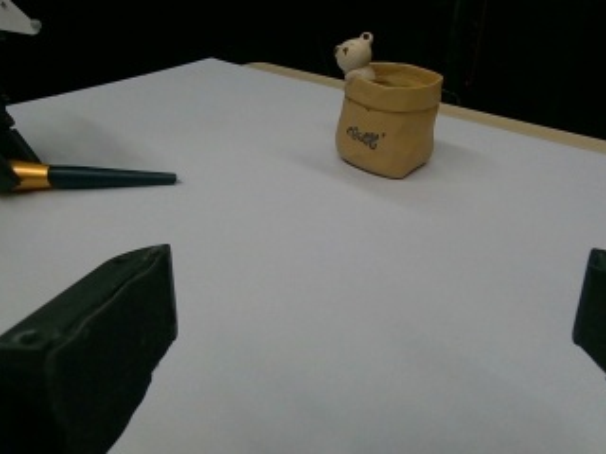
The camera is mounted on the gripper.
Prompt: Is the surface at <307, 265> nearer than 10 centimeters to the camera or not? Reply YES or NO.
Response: NO

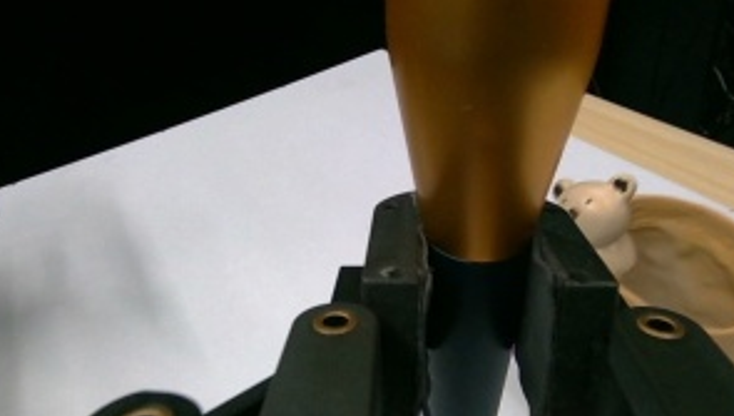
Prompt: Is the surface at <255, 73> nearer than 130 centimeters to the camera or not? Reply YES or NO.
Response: YES

